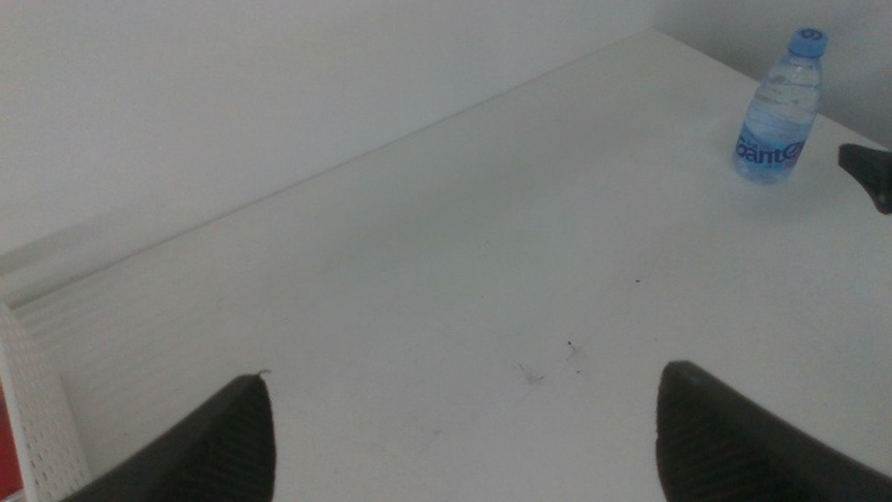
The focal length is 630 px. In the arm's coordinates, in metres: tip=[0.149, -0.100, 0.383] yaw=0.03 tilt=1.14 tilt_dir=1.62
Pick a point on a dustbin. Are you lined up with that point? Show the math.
Dustbin: pixel (31, 406)
Spot straight below the gripper: below the image
Error right in the image ≈ -0.297 m
Error up in the image ≈ 0.162 m
Image right, in the arm's axes = (cos(yaw), sin(yaw)) = (cos(0.03), sin(0.03)) = (1.000, 0.030)
Image up, in the arm's axes = (-sin(yaw), cos(yaw)) = (-0.030, 1.000)
Move = error right × image right + error up × image up = -0.297 × (1.000, 0.030) + 0.162 × (-0.030, 1.000) = (-0.302, 0.153) m
Target = tip + move = (0.149, -0.100) + (-0.302, 0.153) = (-0.153, 0.053) m
Distance to move = √((-0.302)² + 0.153²) = 0.339 m
Lined up (within 0.02 m)? 0.339 ≥ 0.02, so no
